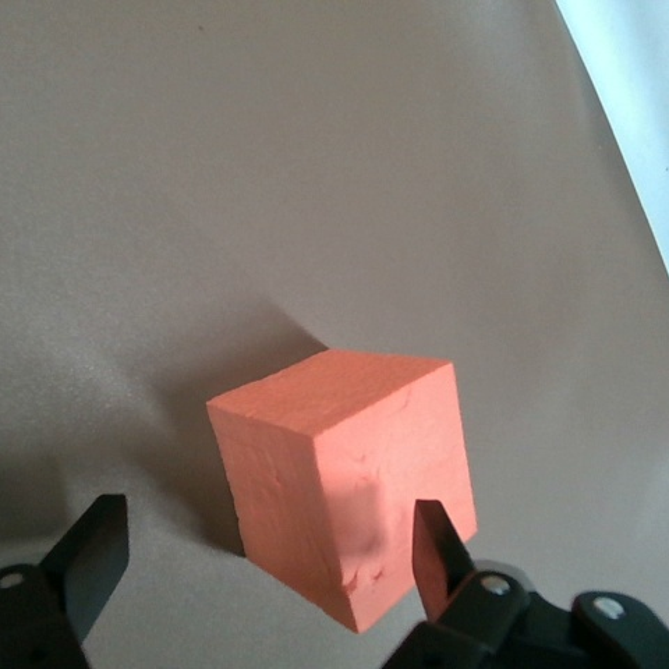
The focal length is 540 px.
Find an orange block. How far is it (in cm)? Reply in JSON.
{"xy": [333, 442], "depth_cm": 13.7}
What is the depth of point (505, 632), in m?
0.10
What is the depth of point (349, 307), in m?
0.22
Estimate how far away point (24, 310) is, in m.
0.14
